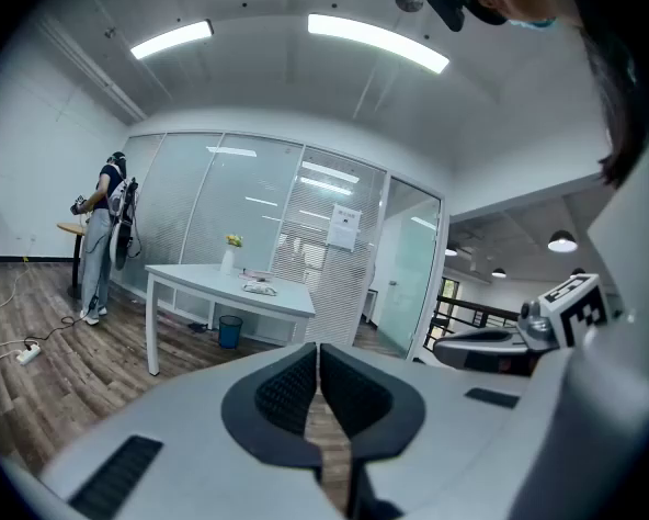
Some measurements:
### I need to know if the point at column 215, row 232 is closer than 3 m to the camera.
yes

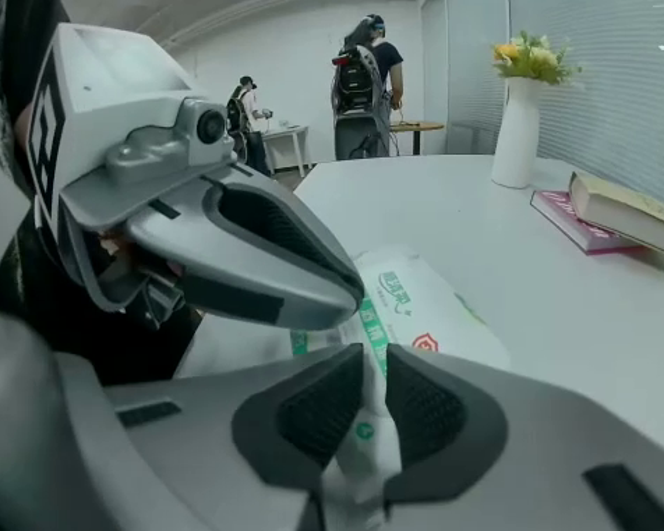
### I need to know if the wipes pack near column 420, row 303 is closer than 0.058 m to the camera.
no

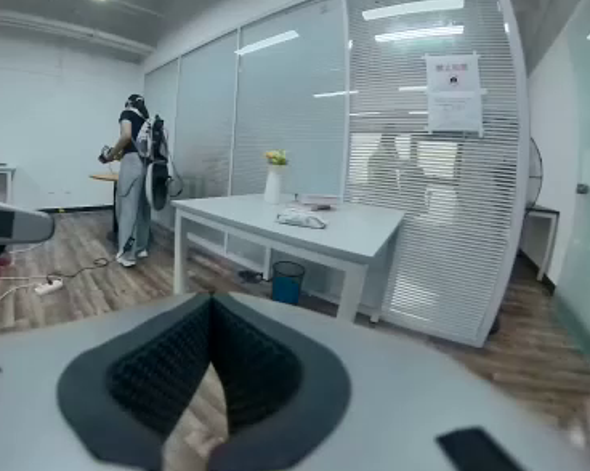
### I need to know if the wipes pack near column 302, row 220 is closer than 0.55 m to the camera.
no

